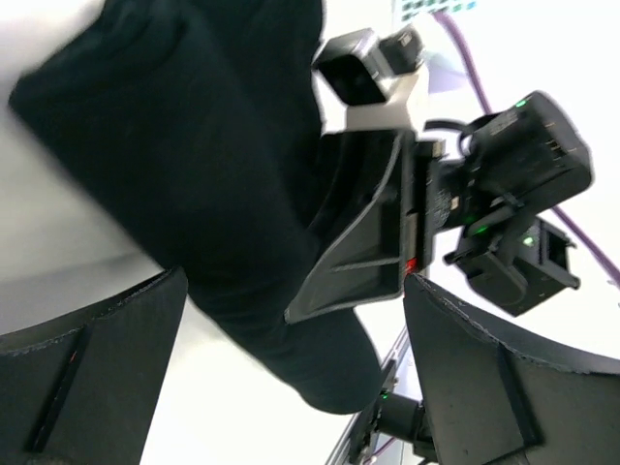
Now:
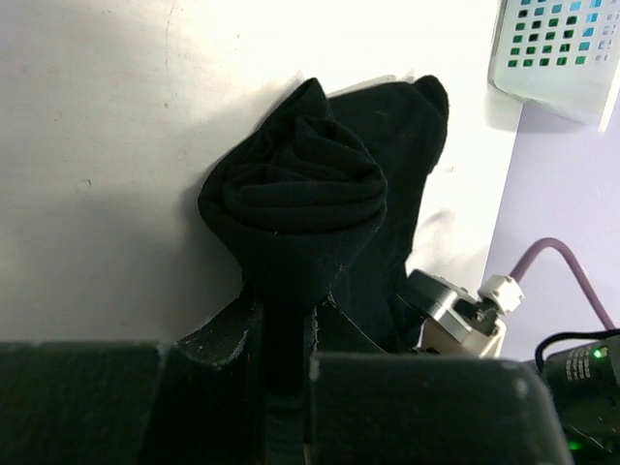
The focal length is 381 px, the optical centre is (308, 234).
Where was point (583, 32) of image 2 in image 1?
out of view
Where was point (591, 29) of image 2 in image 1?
out of view
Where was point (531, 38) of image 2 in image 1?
out of view
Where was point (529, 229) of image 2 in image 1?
hidden
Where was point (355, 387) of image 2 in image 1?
on the gripper
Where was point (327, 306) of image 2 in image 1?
on the gripper
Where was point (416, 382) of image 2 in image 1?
on the gripper
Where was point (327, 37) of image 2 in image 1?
out of view
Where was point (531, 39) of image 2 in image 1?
out of view
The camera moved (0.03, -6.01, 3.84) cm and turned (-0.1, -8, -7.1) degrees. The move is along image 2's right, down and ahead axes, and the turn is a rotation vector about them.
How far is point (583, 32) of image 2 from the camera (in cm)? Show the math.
Same point in image 1: out of view, so can't triangulate
Depth by eye ≈ 30.7 cm
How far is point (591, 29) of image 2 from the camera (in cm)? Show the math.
Same point in image 1: out of view, so can't triangulate
Depth by eye ≈ 30.3 cm
